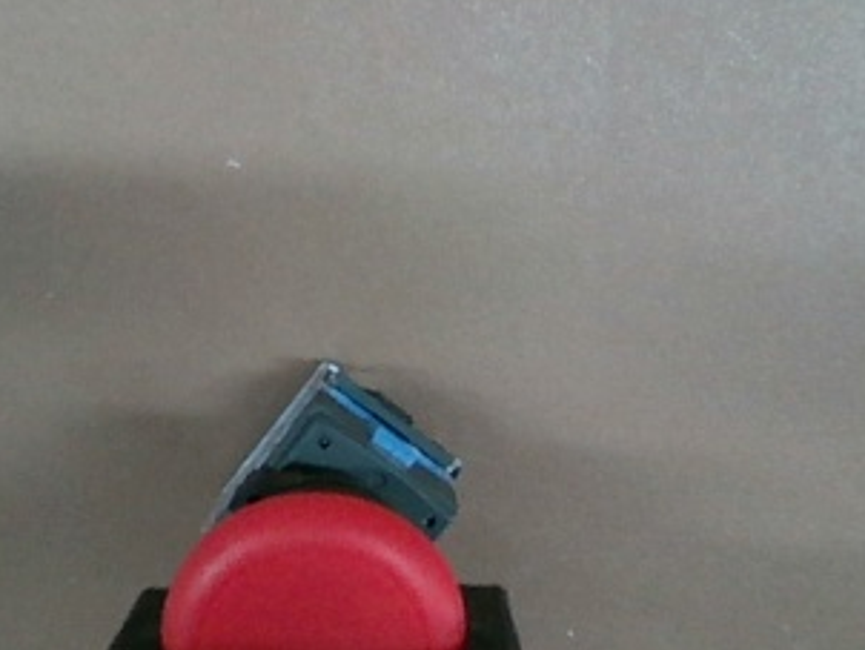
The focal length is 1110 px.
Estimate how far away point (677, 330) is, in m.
0.21
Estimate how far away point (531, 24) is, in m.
0.20
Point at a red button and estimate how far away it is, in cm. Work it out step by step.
Pixel: (316, 614)
Edge pixels: (164, 644), (462, 644)
Apparent span = 462 - 164 = 298 px
True span ≈ 3.6 cm
Depth = focal length · true span / apparent span = 1110 · 3.6 / 298 = 13.4 cm
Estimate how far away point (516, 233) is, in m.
0.21
